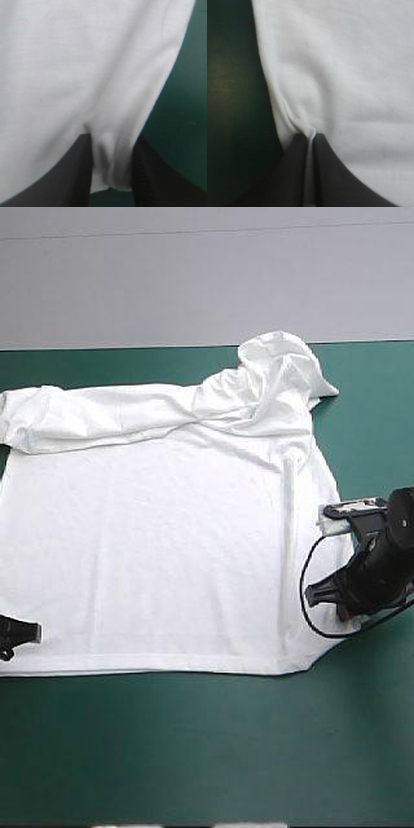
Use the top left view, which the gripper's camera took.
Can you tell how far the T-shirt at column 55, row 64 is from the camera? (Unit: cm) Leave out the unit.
11.6

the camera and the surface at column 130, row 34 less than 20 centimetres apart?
Yes

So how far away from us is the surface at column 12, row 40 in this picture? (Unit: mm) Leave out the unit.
115

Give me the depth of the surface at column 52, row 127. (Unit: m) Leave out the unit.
0.124

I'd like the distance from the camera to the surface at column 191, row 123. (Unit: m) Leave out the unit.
0.114

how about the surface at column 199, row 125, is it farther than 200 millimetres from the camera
No

